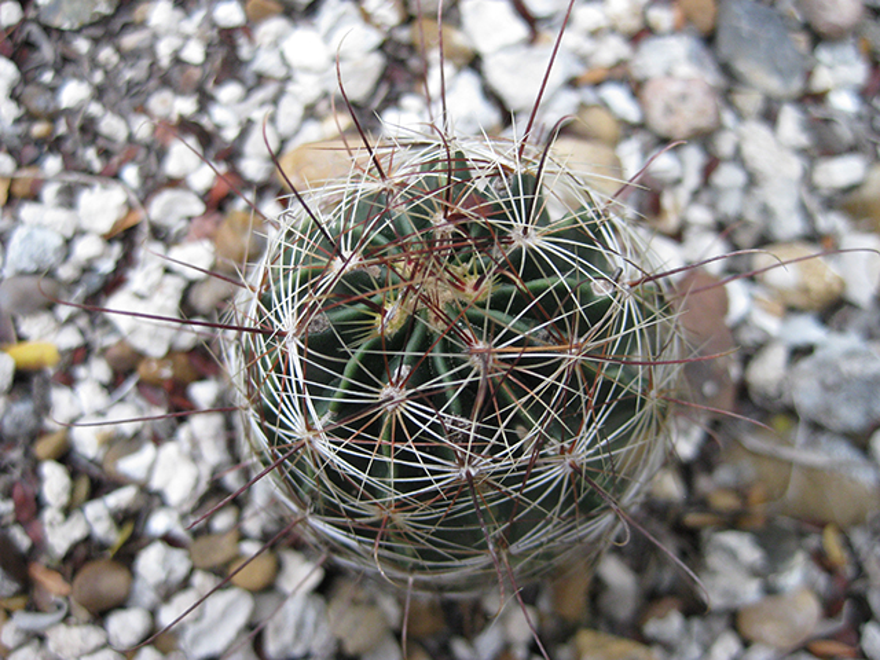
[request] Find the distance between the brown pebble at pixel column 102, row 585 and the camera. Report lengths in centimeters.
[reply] 17.8 centimeters.
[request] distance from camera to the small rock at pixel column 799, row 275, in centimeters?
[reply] 21.2 centimeters.
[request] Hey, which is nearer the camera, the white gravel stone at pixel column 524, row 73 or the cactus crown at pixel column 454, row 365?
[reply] The cactus crown.
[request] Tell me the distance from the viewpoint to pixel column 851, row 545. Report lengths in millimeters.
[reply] 194 millimeters.
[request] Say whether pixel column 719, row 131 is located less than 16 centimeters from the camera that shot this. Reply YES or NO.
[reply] NO.
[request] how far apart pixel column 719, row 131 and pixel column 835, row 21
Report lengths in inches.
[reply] 1.8 inches.
